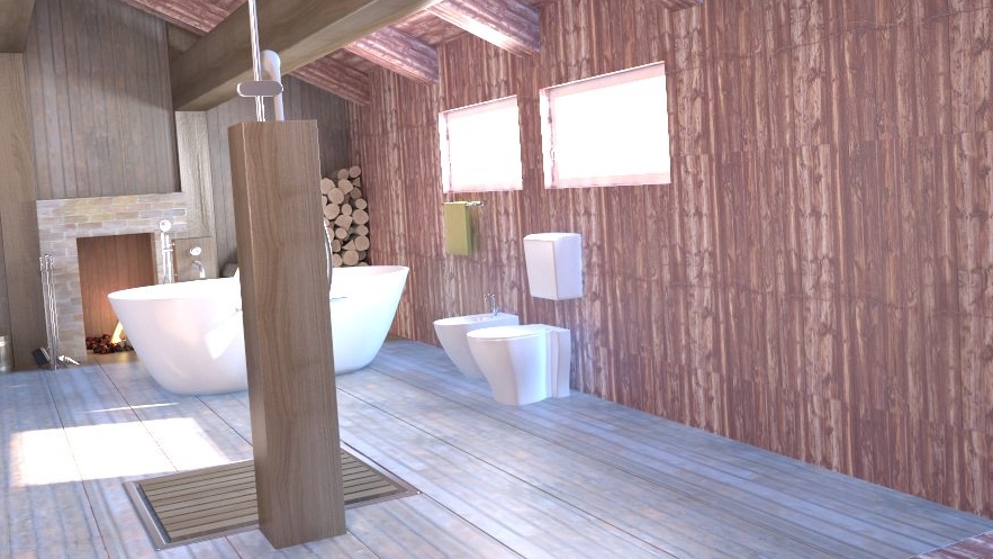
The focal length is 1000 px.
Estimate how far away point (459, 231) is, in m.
6.846
